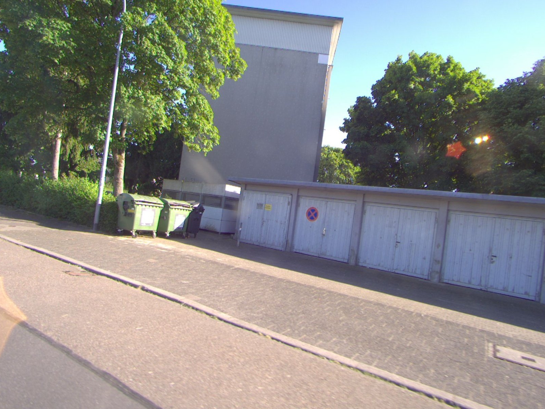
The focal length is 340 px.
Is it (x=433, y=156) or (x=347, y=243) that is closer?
(x=347, y=243)

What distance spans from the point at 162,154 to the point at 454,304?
122 feet

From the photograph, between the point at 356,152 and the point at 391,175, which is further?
the point at 391,175

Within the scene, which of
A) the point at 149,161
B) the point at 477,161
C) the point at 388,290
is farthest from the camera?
the point at 149,161

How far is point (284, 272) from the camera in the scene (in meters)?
8.71

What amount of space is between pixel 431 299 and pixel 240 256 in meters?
5.64

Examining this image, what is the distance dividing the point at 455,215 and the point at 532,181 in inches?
341

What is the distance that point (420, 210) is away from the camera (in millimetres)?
11261

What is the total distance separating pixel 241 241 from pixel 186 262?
6659mm

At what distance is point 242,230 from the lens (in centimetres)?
1527

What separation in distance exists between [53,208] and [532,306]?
16.8 metres

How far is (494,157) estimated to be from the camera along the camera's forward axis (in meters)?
18.7

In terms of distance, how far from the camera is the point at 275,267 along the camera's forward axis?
975cm

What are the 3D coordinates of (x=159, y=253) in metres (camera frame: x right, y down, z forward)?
(-3.12, 1.31, 9.36)

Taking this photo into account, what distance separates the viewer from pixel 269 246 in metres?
14.3

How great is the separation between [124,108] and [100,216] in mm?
3951

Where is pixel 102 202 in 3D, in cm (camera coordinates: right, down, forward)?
(-605, -4, 1210)

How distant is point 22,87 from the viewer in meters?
13.8

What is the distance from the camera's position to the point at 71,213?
13031 mm

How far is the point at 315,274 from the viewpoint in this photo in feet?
31.3

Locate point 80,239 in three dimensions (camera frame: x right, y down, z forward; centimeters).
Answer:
(-577, 103, 1025)

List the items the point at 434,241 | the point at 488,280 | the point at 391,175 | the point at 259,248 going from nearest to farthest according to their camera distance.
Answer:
the point at 488,280, the point at 434,241, the point at 259,248, the point at 391,175

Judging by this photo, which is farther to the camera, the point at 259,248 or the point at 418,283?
the point at 259,248
